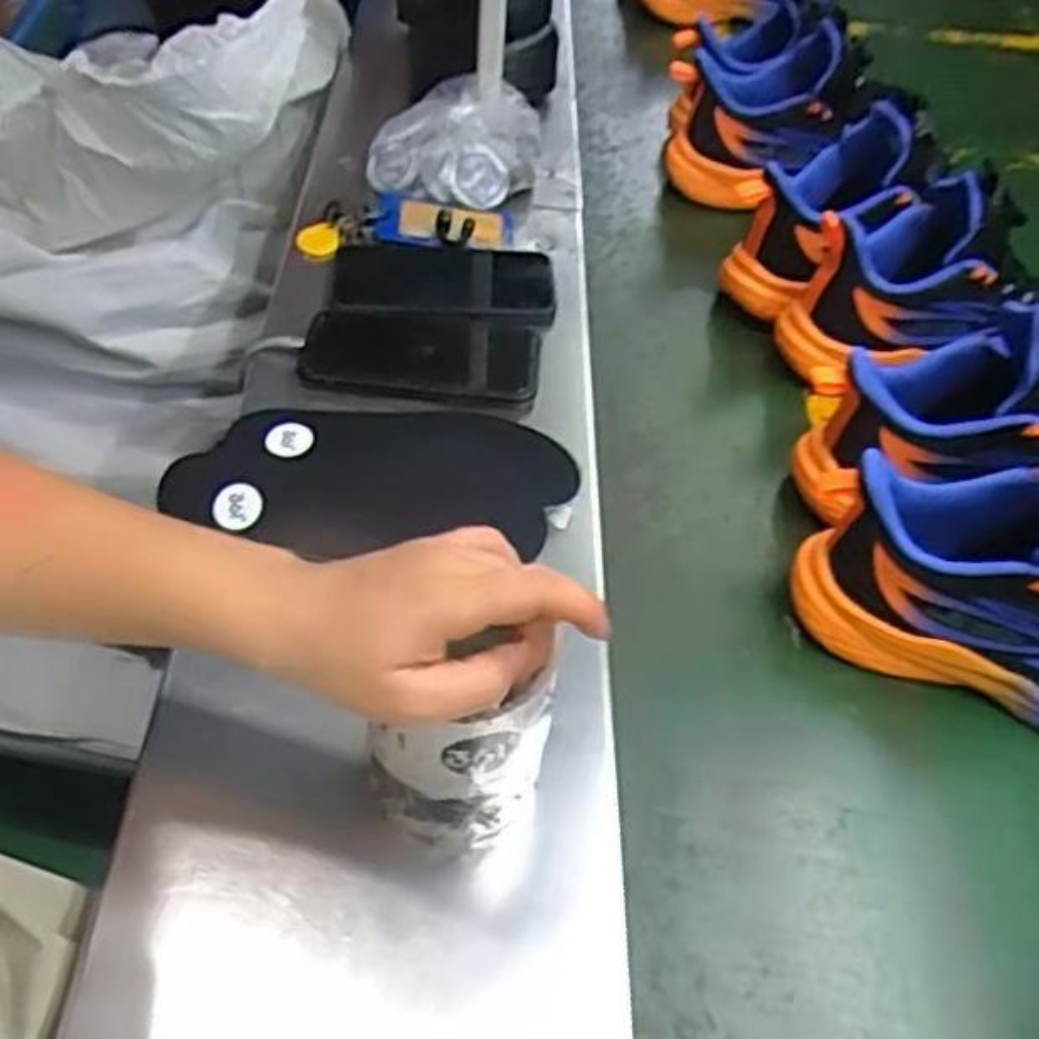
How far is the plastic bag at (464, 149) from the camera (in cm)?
82.8
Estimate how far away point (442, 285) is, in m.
0.732
